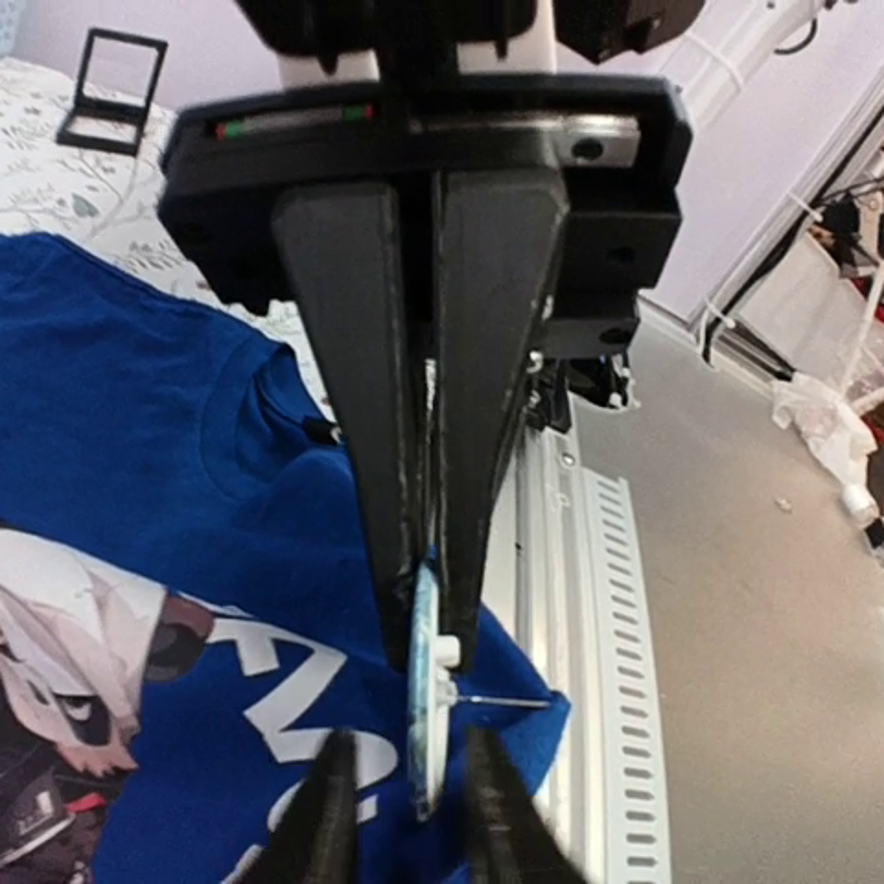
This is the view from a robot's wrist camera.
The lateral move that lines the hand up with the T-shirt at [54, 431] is 15.4 centimeters left.
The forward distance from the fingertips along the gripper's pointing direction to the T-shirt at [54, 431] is 15.6 centimeters.
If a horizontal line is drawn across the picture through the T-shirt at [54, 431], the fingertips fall below it.
